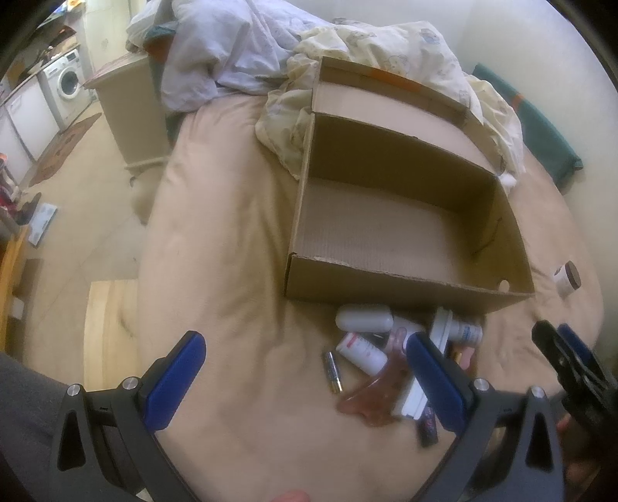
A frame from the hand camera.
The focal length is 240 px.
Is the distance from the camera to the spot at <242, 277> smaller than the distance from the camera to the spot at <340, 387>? no
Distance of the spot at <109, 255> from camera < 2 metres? yes
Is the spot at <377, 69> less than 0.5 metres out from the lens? yes
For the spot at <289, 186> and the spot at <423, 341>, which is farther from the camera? the spot at <289, 186>
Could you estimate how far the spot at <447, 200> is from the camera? 0.316 metres
